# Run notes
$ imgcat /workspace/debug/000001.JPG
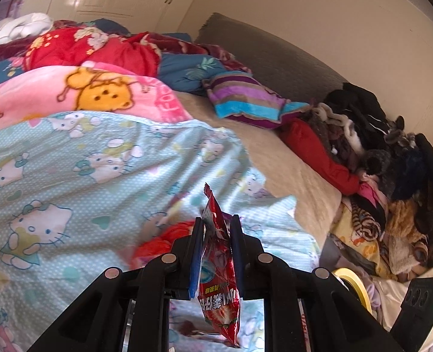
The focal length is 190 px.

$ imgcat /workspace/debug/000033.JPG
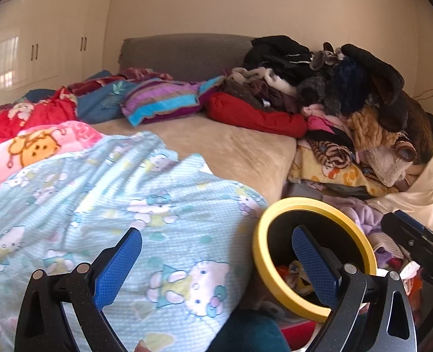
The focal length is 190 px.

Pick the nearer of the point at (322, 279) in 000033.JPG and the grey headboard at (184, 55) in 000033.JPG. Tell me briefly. The point at (322, 279) in 000033.JPG, by the look of it.
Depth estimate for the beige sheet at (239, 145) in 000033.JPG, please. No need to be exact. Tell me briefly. 67 centimeters, roughly.
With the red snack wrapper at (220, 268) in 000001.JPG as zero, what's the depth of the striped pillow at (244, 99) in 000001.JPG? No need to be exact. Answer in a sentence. The striped pillow at (244, 99) in 000001.JPG sits 57 centimeters further back.
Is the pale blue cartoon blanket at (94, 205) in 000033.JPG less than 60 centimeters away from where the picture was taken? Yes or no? Yes
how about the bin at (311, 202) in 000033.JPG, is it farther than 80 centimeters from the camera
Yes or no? No
